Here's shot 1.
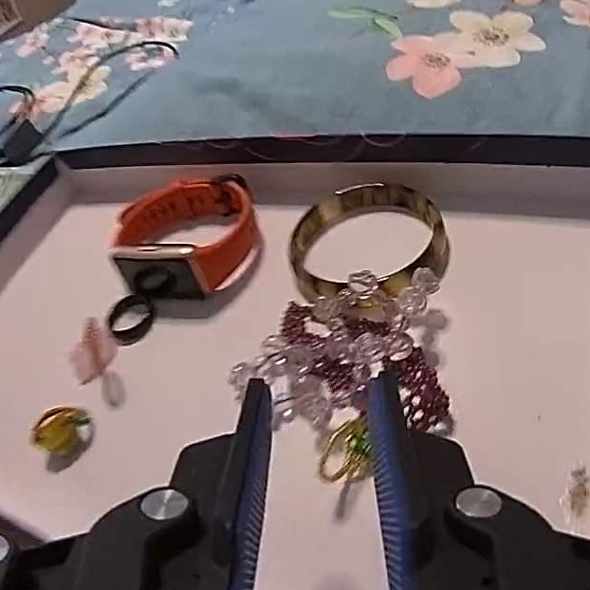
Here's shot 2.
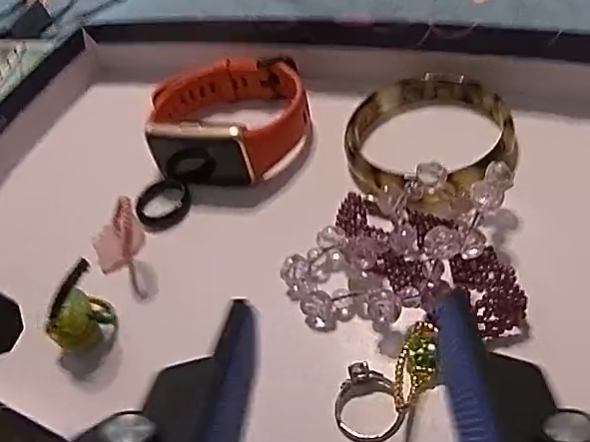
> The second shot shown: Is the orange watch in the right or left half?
Left.
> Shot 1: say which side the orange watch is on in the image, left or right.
Left.
